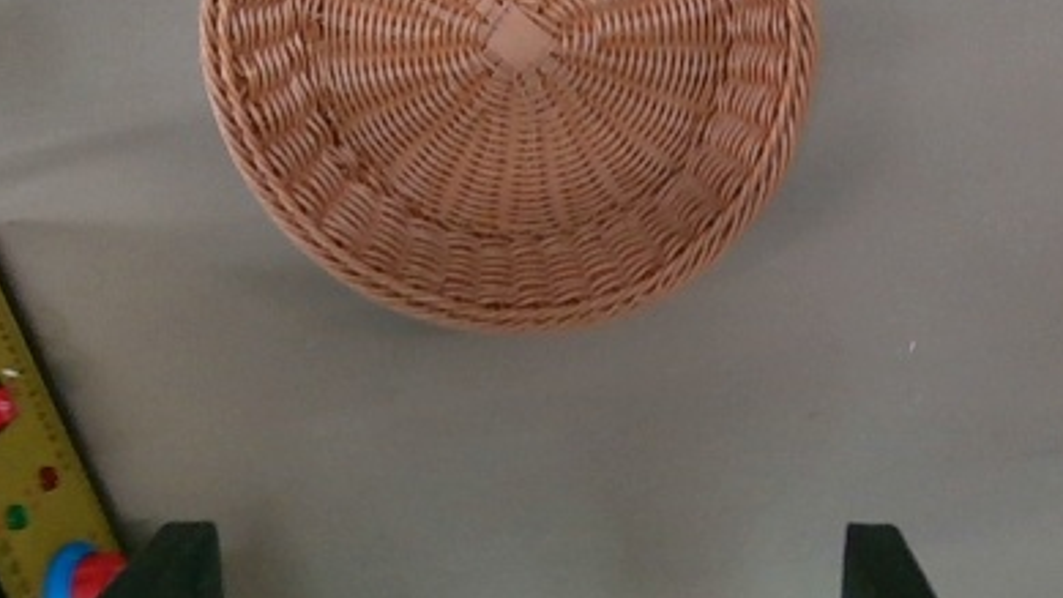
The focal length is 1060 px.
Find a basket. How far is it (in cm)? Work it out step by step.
Position in the image: (512, 31)
Edge pixels: (203, 25), (815, 25)
Span in pixels = 815 - 203 = 612 px
Actual span ≈ 29.0 cm
Distance from the camera = focal length × actual span / span in pixels = 1060 × 29.0 / 612 = 50.2 cm
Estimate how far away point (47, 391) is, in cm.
61.5
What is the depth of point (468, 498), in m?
0.65
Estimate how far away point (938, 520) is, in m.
0.67
